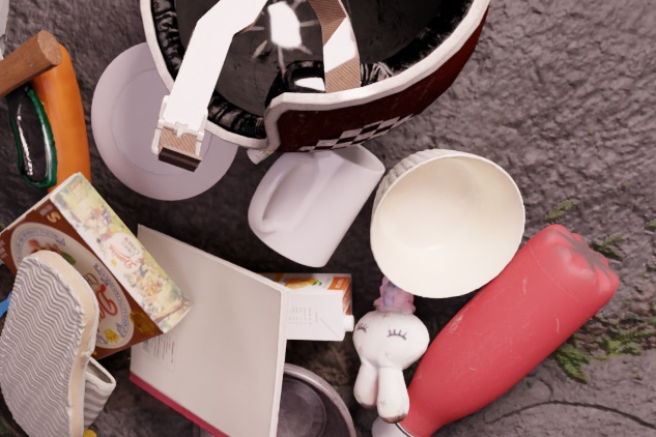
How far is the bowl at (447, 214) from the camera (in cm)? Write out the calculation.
Edge pixels: (370, 223), (525, 223)
True span ≈ 11.9 cm
Span in pixels = 525 − 370 = 155 px
Focal length ≈ 950 px
Distance from the camera = focal length × true span ÷ span in pixels = 950 × 11.9 ÷ 155 = 72.9 cm
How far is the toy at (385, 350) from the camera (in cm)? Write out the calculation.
Edge pixels: (403, 290), (367, 408)
True span ≈ 10.4 cm
Span in pixels = √((403 − 367)² + (408 − 290)²) = 123 px
Distance from the camera = focal length × true span ÷ span in pixels = 950 × 10.4 ÷ 123 = 80.3 cm
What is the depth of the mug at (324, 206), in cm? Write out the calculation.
Edge pixels: (360, 145), (287, 258)
True span ≈ 10.6 cm
Span in pixels = √((360 − 287)² + (258 − 145)²) = 135 px
Distance from the camera = focal length × true span ÷ span in pixels = 950 × 10.6 ÷ 135 = 74.6 cm
